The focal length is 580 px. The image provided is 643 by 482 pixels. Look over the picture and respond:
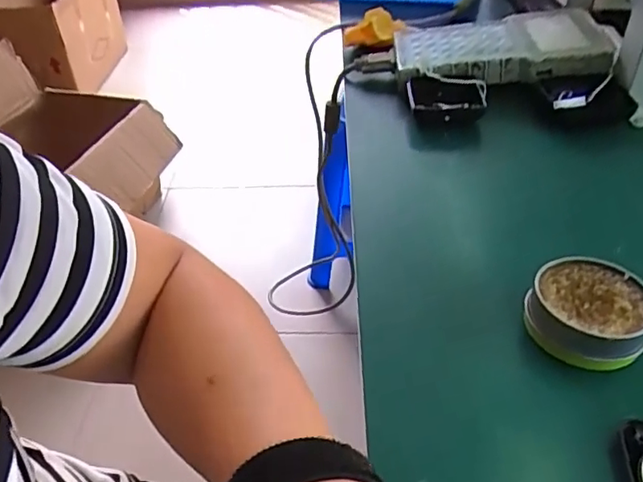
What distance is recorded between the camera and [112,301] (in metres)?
0.27

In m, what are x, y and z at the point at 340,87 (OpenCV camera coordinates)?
(0.020, -0.165, 0.626)

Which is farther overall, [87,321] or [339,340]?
[339,340]

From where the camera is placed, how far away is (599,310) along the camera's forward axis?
354mm

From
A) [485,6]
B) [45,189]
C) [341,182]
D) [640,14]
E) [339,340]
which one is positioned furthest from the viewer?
[339,340]

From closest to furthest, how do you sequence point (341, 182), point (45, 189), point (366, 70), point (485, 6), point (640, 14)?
point (45, 189) < point (640, 14) < point (366, 70) < point (485, 6) < point (341, 182)

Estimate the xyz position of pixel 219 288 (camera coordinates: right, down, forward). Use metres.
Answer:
(-0.054, 0.025, 0.304)

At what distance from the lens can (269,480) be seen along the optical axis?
215 millimetres

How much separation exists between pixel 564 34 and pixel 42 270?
532 millimetres

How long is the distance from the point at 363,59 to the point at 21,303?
48.0 centimetres

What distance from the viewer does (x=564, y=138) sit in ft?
1.78

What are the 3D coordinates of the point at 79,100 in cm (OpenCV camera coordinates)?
(-74.3, -43.1, 173.1)

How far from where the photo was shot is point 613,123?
539 millimetres

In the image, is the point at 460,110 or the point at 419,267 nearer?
the point at 460,110

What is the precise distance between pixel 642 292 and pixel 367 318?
1.246 feet

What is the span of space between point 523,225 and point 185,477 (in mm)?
400

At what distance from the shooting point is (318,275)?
1.35 m

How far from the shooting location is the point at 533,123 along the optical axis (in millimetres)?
531

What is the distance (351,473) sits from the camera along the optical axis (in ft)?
0.70

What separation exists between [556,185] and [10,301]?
48.9cm

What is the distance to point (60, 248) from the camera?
0.25 metres

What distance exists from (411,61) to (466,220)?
0.547 feet
